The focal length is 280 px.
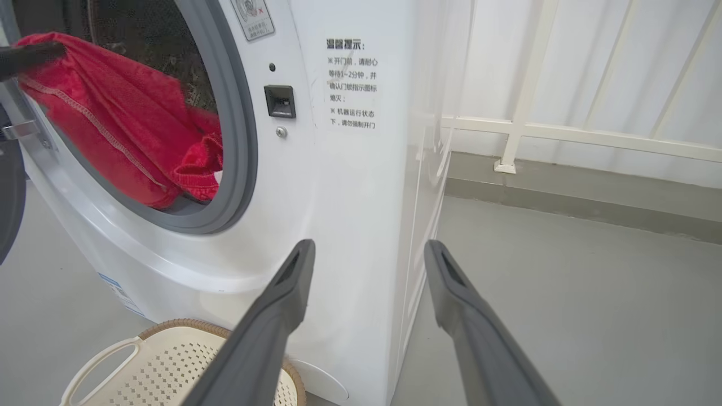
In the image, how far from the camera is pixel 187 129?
32.7 centimetres

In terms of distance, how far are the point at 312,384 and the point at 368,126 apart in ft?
1.353

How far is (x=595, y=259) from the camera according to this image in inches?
29.41

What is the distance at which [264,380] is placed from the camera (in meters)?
0.062

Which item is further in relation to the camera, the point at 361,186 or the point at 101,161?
the point at 101,161

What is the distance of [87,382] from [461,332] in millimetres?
728

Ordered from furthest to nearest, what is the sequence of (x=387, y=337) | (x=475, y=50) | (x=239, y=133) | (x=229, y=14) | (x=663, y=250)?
1. (x=475, y=50)
2. (x=663, y=250)
3. (x=387, y=337)
4. (x=239, y=133)
5. (x=229, y=14)

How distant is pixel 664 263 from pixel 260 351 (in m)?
1.100

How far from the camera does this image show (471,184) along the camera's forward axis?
988 millimetres

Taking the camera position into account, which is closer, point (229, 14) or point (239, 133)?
point (229, 14)

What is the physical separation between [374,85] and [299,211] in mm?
133

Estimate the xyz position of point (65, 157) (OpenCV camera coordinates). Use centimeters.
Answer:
(-40.8, -9.6, 36.5)

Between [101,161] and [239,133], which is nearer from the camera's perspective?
[239,133]

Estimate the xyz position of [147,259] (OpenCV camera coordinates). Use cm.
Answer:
(-32.1, 5.0, 41.1)

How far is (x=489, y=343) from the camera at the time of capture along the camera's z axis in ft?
0.214

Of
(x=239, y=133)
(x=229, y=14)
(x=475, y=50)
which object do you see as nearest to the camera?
(x=229, y=14)

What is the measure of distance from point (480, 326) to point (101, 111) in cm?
38.0

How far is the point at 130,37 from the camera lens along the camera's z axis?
0.420 m

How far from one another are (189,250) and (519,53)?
3.751ft

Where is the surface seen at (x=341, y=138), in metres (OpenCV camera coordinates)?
(-0.012, -0.056, 0.176)

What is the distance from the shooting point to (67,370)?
0.508 metres

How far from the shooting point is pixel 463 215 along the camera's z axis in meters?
0.934

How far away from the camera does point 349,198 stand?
0.200 meters
